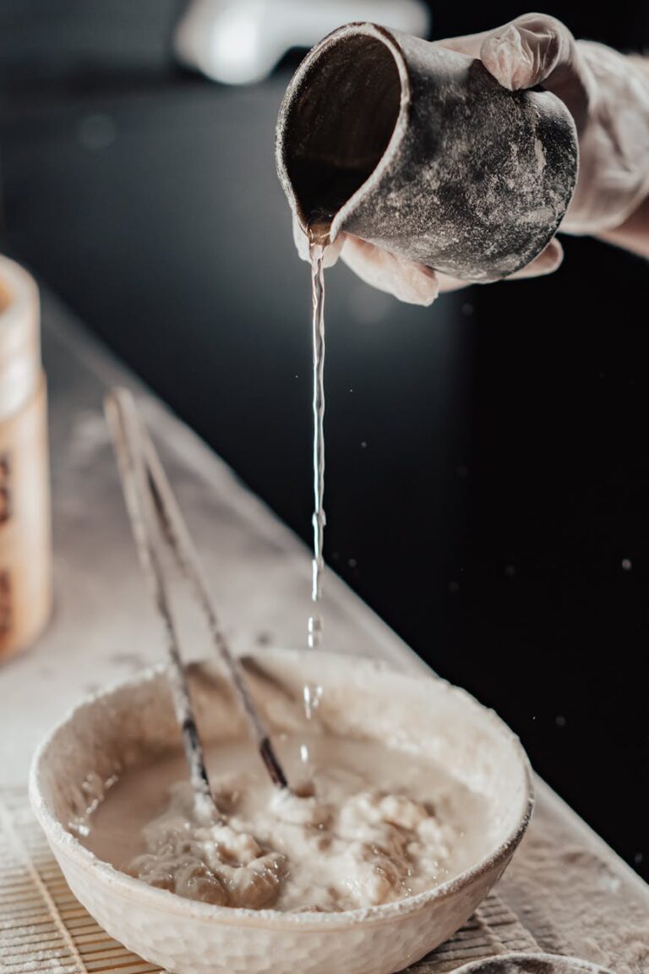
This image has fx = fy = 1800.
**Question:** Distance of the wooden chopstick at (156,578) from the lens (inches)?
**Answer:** It's roughly 28.1 inches from the lens.

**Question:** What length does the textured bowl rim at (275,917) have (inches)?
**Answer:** 6.0 inches, roughly.

